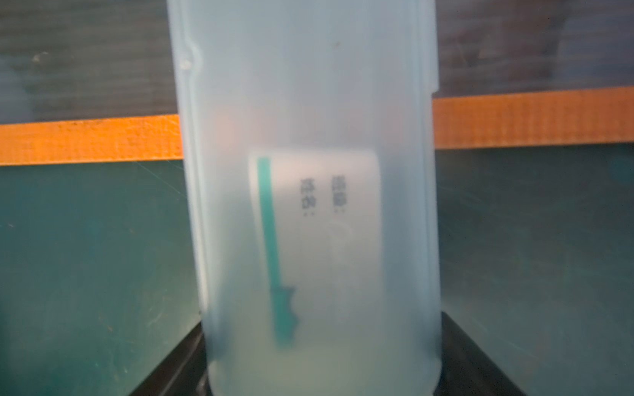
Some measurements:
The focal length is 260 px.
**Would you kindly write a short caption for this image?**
A cloudy plastic container with a white and teal label, held over a dark green surface with an orange strip.

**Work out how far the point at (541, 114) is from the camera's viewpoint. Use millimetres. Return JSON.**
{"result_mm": 110}

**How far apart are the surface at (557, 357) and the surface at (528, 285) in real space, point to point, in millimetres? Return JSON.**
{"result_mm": 35}

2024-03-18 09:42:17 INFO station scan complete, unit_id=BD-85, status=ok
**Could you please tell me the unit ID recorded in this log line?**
The unit ID recorded in the log line is BD-85.

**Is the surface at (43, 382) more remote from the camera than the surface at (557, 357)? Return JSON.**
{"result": true}

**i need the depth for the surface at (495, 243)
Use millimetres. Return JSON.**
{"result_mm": 130}

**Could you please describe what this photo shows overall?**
A translucent, pale plastic container is seen up close, with a white and teal label showing faintly through it. Behind it is a dark green surface crossed by an orange strip, with a darker grey area beyond. Dark shapes, probably parts of the gripper, are visible at the bottom on both sides of the container.

